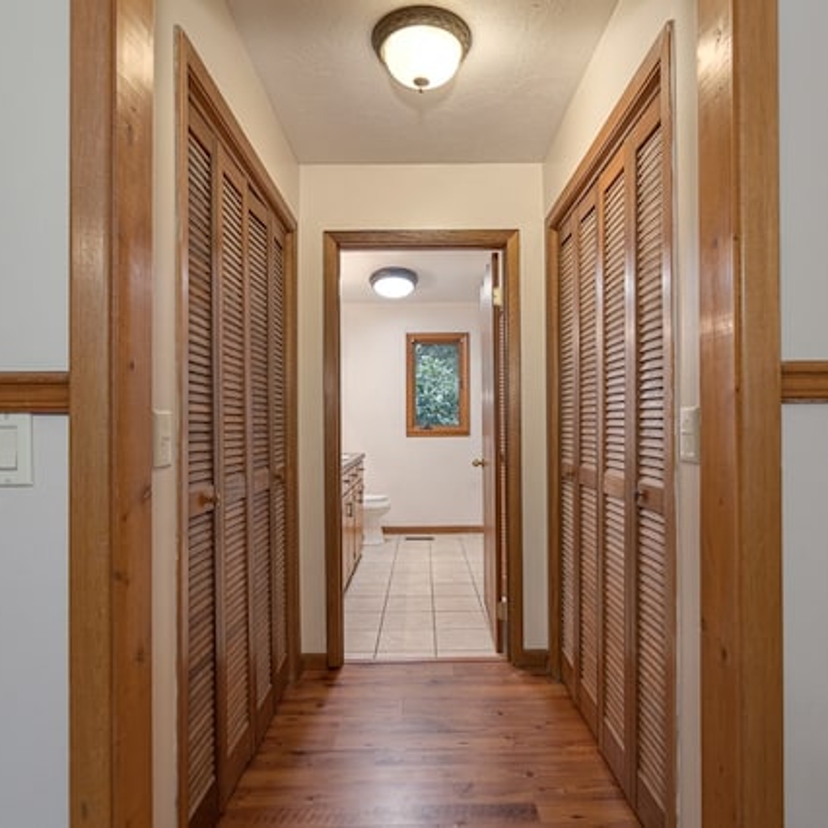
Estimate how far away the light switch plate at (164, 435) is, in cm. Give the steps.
Endpoints: (164, 410), (163, 468)
Actual size ≈ 12.4 cm
Size in pixels = √((164 - 163)² + (468 - 410)²) = 58 px
Focal length ≈ 590 px
Distance from the camera = focal length · actual size / size in pixels = 590 · 12.4 / 58 = 126.1 cm
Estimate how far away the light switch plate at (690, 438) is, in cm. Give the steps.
Endpoints: (689, 405), (688, 462)
Actual size ≈ 12.3 cm
Size in pixels = √((689 - 688)² + (462 - 405)²) = 57 px
Distance from the camera = focal length · actual size / size in pixels = 590 · 12.3 / 57 = 127.3 cm
